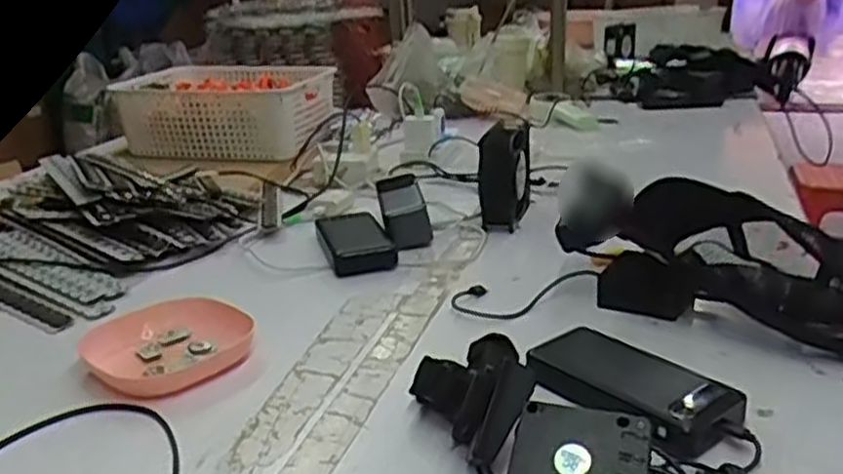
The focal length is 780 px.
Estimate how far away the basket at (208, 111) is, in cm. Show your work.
Edges: (114, 107), (334, 110)
Actual span ≈ 42.8 cm
Span in pixels = sqrt((334 - 114)^2 + (110 - 107)^2) = 220 px
Depth = focal length * actual span / span in pixels = 780 * 42.8 / 220 = 151.7 cm
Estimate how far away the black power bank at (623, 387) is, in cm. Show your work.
Edges: (540, 344), (743, 429)
Actual span ≈ 16.7 cm
Span in pixels = sqrt((743 - 540)^2 + (429 - 344)^2) = 220 px
Depth = focal length * actual span / span in pixels = 780 * 16.7 / 220 = 59.2 cm
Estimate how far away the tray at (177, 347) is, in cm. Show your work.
Edges: (90, 372), (253, 318)
Actual span ≈ 15.5 cm
Span in pixels = sqrt((253 - 90)^2 + (372 - 318)^2) = 172 px
Depth = focal length * actual span / span in pixels = 780 * 15.5 / 172 = 70.3 cm
